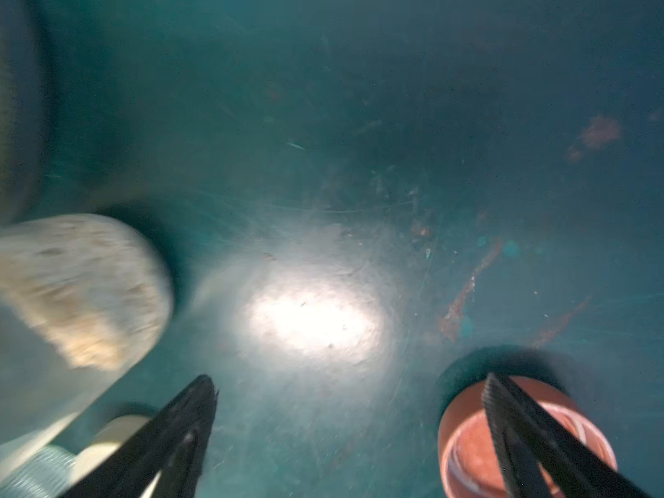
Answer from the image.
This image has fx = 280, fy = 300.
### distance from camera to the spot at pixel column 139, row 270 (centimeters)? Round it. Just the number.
14

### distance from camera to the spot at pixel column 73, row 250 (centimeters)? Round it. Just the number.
12

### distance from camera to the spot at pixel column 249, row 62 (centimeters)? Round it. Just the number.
13

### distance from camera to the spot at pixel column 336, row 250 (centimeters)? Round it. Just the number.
15

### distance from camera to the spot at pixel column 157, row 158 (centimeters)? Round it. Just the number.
15

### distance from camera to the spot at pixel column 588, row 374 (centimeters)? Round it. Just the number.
15

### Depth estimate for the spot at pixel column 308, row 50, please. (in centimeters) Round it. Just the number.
13

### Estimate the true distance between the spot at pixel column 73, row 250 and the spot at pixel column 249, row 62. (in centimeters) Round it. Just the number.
11

